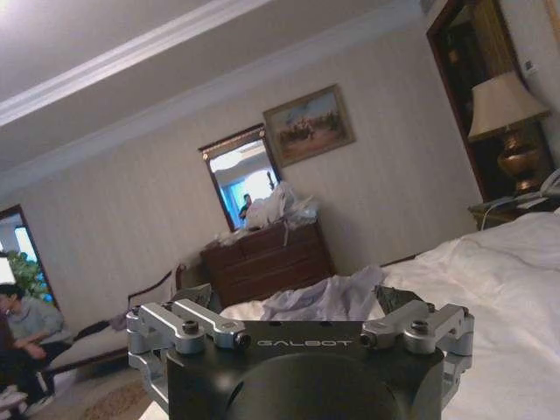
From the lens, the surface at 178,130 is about 376.1 centimeters away.
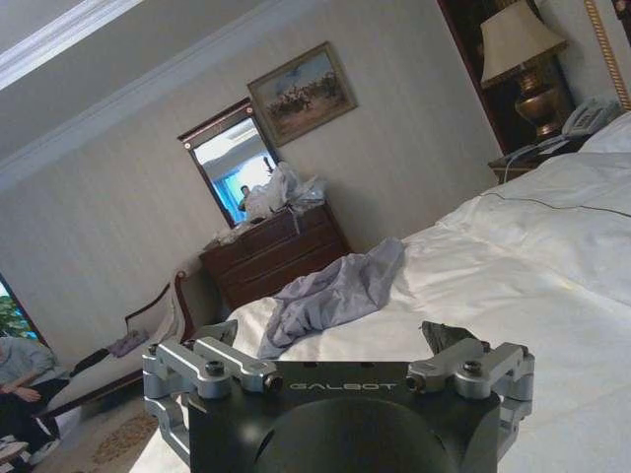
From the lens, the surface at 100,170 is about 367.2 centimeters away.
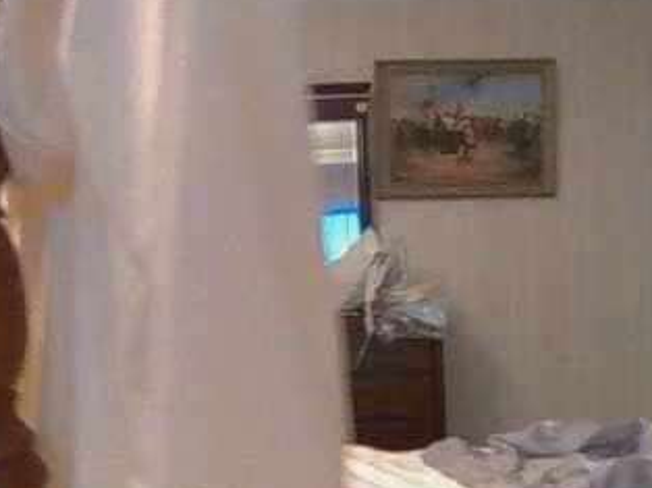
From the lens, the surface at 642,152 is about 376.5 centimeters away.
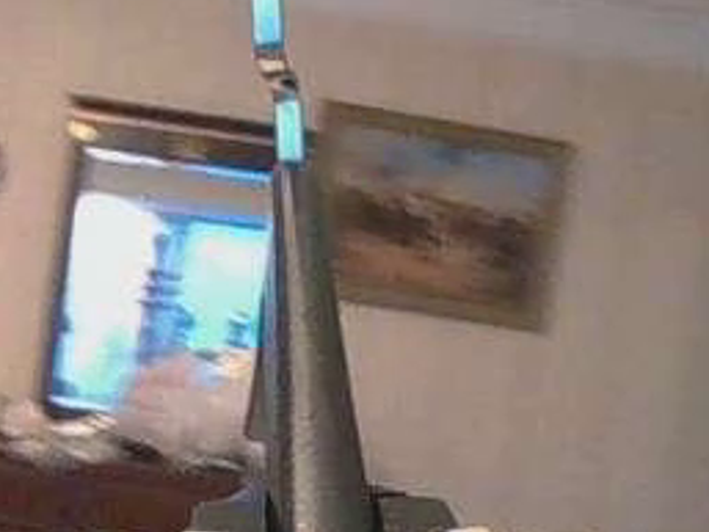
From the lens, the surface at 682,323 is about 365.5 centimeters away.
